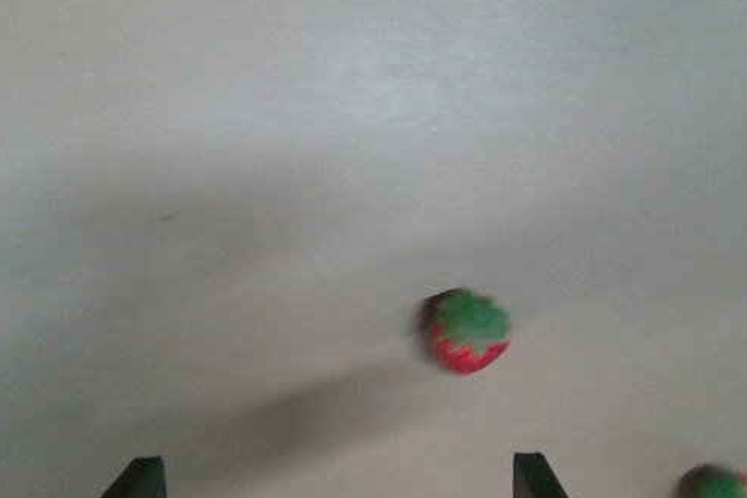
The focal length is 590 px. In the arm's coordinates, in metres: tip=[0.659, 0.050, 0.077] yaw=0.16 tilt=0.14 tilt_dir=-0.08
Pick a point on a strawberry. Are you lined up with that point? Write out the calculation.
Strawberry: pixel (469, 327)
Going straight down, the gripper lands at: (324, 365)
Error right in the picture ~ 0.056 m
Error up in the picture ~ 0.019 m
Picture right, in the arm's axes = (cos(yaw), sin(yaw)) = (cos(0.16), sin(0.16)) = (0.987, 0.159)
Picture up, in the arm's axes = (-sin(yaw), cos(yaw)) = (-0.159, 0.987)
Move = error right * picture right + error up * picture up = 0.056 * (0.987, 0.159) + 0.019 * (-0.159, 0.987) = (0.052, 0.028) m
Target = tip + move = (0.659, 0.050) + (0.052, 0.028) = (0.711, 0.078) m
Distance to move = sqrt(0.052**2 + 0.028**2) = 0.059 m
Lined up (within 0.02 m)? 0.059 >= 0.02, so no
